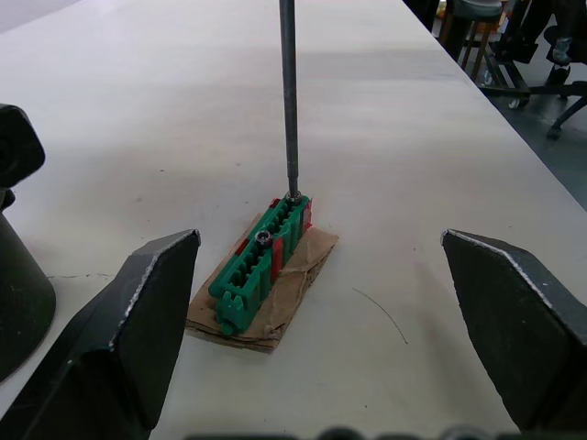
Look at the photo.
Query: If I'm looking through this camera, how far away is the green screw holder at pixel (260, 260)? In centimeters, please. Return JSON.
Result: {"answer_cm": 10.2}
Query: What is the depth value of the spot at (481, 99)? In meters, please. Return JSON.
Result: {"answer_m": 0.221}
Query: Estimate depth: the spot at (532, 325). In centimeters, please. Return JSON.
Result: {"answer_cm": 6.5}
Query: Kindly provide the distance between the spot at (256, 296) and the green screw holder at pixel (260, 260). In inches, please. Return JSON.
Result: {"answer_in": 0.4}
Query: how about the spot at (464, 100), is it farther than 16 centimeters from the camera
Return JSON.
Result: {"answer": true}
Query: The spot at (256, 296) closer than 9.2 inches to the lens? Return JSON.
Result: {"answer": true}
